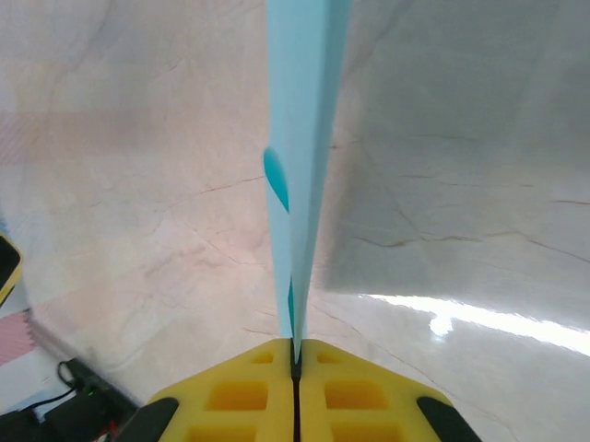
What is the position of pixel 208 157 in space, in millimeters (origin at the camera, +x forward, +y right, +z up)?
(229, -52, 41)

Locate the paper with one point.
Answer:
(300,138)

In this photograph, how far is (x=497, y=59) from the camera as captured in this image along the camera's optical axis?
123mm

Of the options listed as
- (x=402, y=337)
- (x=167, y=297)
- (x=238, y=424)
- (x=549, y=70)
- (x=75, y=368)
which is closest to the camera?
(x=238, y=424)

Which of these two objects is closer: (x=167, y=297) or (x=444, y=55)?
(x=444, y=55)

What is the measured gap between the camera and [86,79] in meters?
0.30

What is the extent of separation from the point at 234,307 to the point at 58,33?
0.28 metres

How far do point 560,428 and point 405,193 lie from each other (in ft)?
0.36

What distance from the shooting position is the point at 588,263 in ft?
0.40

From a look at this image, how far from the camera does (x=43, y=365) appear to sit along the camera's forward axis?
663 mm

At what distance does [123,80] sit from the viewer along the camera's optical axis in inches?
10.48

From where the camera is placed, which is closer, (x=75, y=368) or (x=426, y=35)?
(x=426, y=35)

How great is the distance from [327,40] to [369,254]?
0.327ft

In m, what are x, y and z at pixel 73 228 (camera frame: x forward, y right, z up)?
(0.405, -0.245, -0.007)

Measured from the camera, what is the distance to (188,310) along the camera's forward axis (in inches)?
11.56

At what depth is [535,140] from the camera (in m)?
0.12

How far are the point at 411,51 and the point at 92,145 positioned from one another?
289mm

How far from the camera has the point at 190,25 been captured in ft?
0.69
